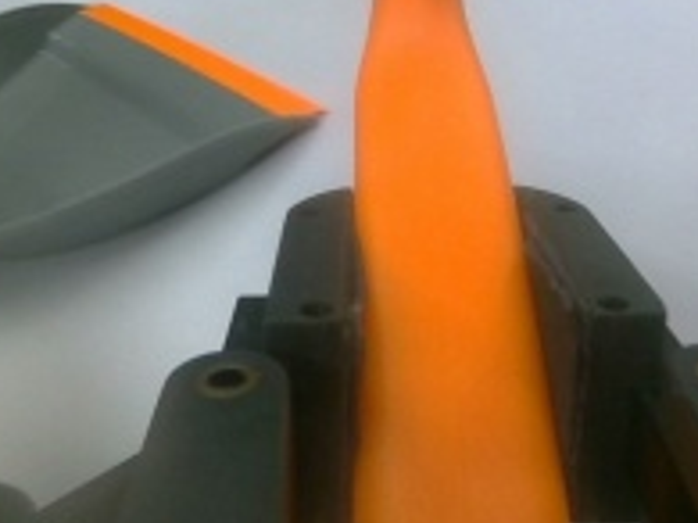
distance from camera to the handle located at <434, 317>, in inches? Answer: 3.3 in
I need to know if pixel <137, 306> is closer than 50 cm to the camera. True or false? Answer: true
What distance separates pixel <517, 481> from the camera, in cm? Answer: 7.4 cm
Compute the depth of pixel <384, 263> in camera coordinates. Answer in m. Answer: 0.088 m
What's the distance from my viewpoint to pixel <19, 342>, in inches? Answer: 9.8 in
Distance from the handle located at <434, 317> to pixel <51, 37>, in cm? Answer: 34.5 cm
